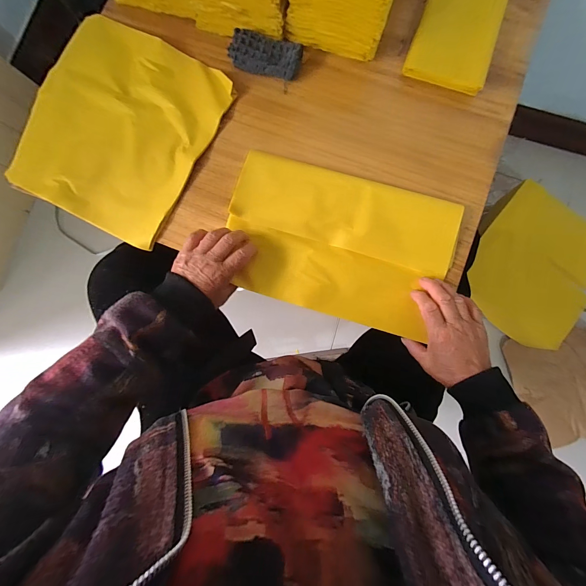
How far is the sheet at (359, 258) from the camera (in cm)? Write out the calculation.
Endpoints: (228, 206), (448, 272)
Real size ≈ 32.8 cm
Apparent size = √((448 - 228)² + (272 - 206)²) = 230 px
Focal length ≈ 290 px
Depth = focal length · real size / apparent size = 290 · 32.8 / 230 = 41.4 cm
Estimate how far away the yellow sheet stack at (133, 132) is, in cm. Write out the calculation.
Endpoints: (163, 41), (72, 215)
Real size ≈ 30.1 cm
Apparent size = √((163 - 72)² + (215 - 41)²) = 196 px
Depth = focal length · real size / apparent size = 290 · 30.1 / 196 = 44.5 cm
